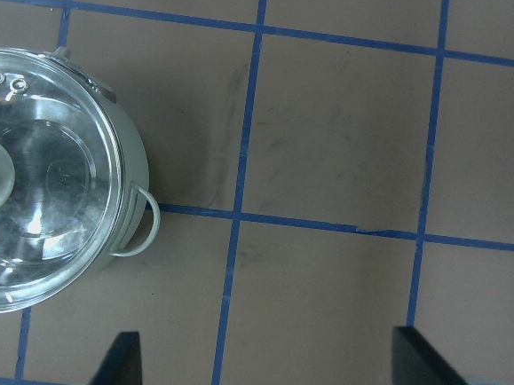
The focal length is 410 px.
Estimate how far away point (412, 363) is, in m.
0.13
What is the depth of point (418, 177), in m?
0.52
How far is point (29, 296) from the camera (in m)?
0.38
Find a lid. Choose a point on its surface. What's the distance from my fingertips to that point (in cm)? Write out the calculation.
Where the fingertips would meet: pixel (263, 337), depth ≈ 16.0 cm
Lid: pixel (53, 195), depth ≈ 45.0 cm
Forward = object depth − fingertip depth = 45.0 − 16.0 = 29.0 cm
Right of the fingertips ≈ -21.0 cm
Down from the fingertips ≈ -4.7 cm
Straight-line distance = √(forward² + right² + down²) = √(29.0² + (-21.0)² + (-4.7)²) = 36.1 cm
